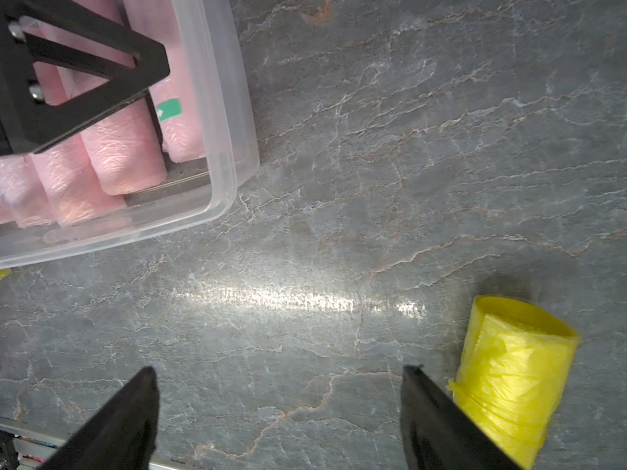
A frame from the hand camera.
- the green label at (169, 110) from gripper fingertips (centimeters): 16
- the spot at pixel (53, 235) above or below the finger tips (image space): above
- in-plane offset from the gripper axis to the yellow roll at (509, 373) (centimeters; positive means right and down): (14, 7)
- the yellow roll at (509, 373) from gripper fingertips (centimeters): 16
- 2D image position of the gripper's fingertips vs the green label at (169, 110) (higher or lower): lower
